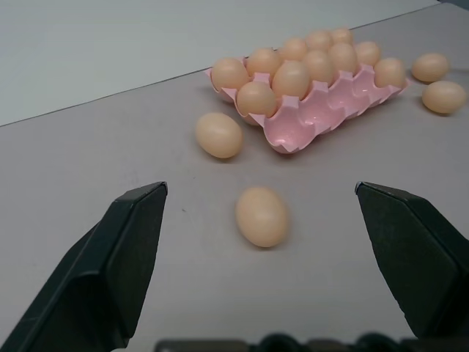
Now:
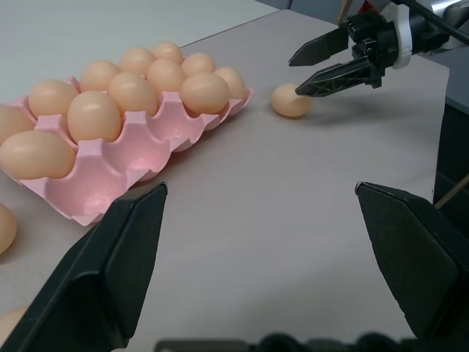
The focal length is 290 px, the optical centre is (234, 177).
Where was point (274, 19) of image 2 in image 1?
[435, 13]
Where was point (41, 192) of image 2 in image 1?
[262, 123]
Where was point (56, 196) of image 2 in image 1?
[266, 128]
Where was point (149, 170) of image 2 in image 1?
[329, 127]
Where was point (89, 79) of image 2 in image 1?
[287, 51]
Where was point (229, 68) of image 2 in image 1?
[394, 58]
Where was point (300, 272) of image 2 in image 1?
hidden
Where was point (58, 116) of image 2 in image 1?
[268, 75]
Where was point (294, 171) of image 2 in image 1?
[434, 158]
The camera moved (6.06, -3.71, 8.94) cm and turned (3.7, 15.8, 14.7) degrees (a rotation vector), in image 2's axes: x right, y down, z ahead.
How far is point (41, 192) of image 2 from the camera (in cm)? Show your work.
In image 1: (262, 123)
Lens distortion: small
Without the rotation = (262, 123) rotated by (-3.7, -15.8, -14.7) degrees = (170, 146)
Shift in x = 170 - 41 = 129 px
Pixels from centre = 170 - 234 = -64 px
Depth = (focal length * move right - pixels from centre * move ahead) / shift = (290 * 6.06 - (-64) * 8.94) / 129 = (1757.4 - (-572.16)) / 129 = 2329.56 / 129 = 18.1 cm
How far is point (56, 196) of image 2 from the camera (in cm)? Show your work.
In image 1: (266, 128)
Lens distortion: small
Without the rotation = (266, 128) rotated by (-3.7, -15.8, -14.7) degrees = (175, 150)
Shift in x = 175 - 56 = 119 px
Pixels from centre = 175 - 234 = -59 px
Depth = (focal length * move right - pixels from centre * move ahead) / shift = (290 * 6.06 - (-59) * 8.94) / 119 = (1757.4 - (-527.46)) / 119 = 2284.86 / 119 = 19.2 cm
